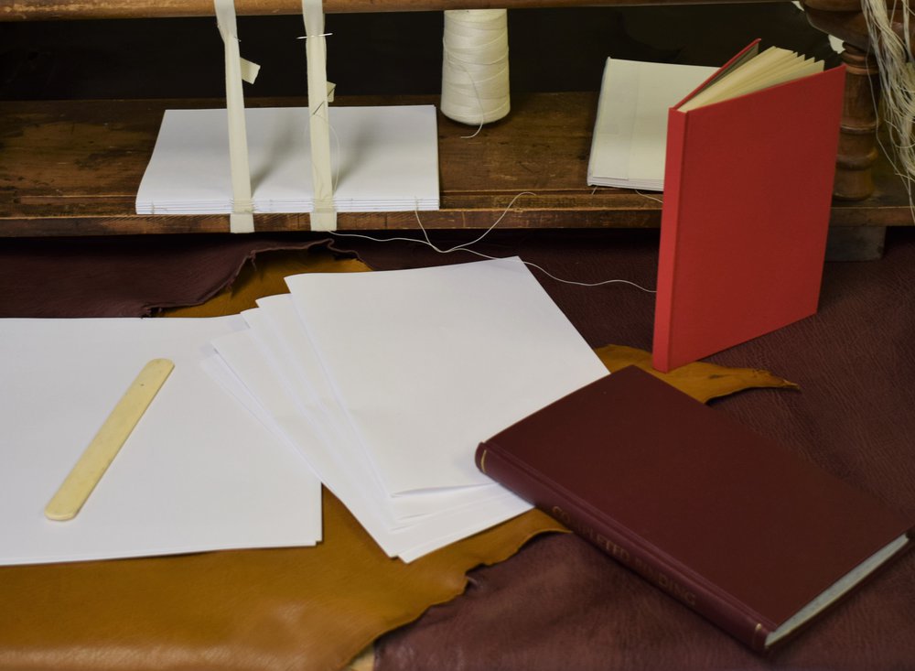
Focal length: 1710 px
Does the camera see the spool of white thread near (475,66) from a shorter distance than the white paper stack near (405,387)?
no
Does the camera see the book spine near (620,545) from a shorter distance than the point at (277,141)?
yes
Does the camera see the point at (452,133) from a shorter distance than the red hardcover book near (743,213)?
no
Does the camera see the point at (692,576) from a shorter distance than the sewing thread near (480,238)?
yes
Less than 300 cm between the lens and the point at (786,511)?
yes
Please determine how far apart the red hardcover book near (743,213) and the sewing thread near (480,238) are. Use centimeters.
They're about 25.9 cm apart.
